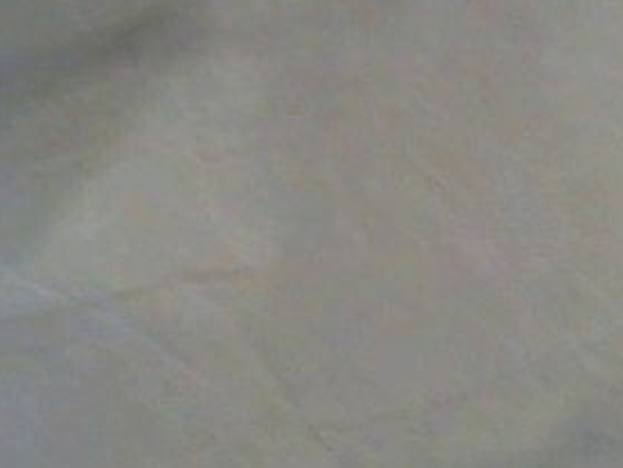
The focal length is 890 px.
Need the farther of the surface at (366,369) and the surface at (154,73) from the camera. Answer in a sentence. The surface at (154,73) is further away.
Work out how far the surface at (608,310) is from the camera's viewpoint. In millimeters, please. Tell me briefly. 179mm from the camera.
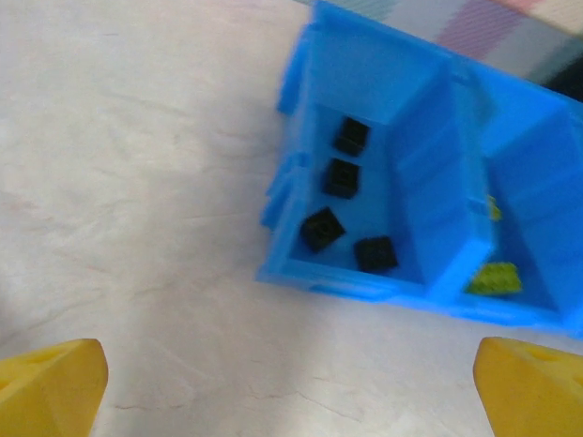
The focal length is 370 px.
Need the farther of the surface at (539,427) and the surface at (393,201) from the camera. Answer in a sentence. The surface at (393,201) is further away.
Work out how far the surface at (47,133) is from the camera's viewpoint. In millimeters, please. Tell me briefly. 314mm from the camera.
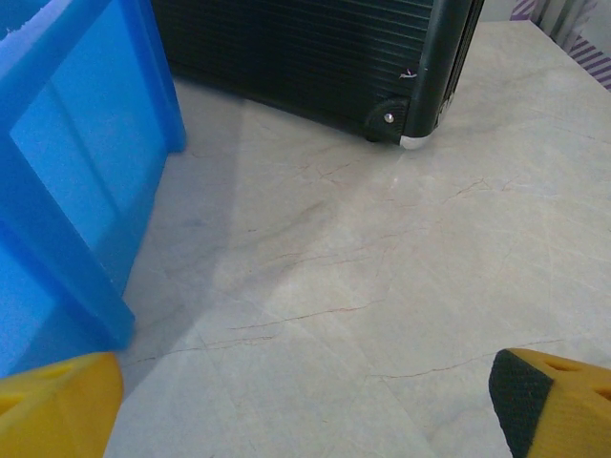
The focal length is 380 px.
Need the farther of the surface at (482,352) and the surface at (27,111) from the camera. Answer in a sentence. The surface at (482,352) is further away.
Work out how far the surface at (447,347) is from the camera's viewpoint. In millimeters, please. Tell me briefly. 163mm from the camera.
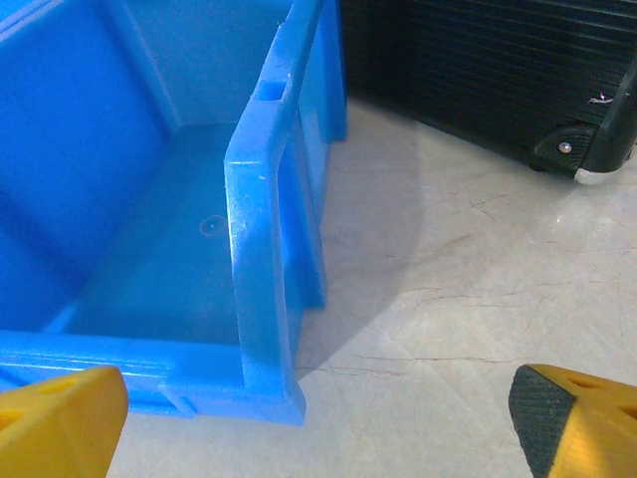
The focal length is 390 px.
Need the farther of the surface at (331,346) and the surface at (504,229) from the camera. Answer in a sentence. The surface at (504,229) is further away.
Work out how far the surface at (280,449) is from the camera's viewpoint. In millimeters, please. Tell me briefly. 153mm from the camera.
